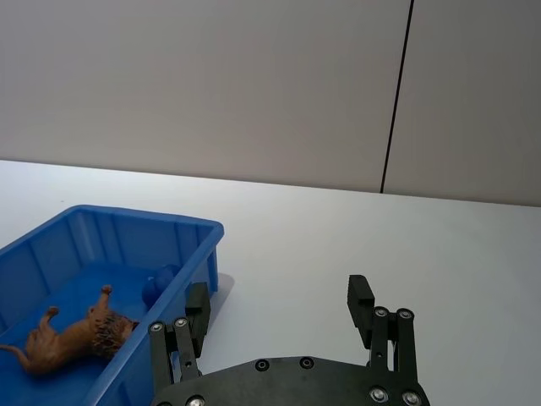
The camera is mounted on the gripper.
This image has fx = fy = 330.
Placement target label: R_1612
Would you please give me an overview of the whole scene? A white tabletop stands against a pale wall or panel with a dark vertical seam. On the left is a blue plastic bin with a brown toy lion lying on its side and a rounded blue object inside. A black two-fingered gripper reaches in from the bottom edge, open and holding nothing.
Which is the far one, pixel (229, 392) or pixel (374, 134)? Pixel (374, 134).
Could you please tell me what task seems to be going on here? Possibly sorting or picking up toys
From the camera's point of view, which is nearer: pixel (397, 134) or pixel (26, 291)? It's pixel (26, 291).
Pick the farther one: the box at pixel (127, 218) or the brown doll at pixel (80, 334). It would be the box.
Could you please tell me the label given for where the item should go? R_1612
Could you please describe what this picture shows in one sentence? A black robotic gripper is held open over a white table, with a blue plastic bin on the left containing a brown toy lion and a small blue object.
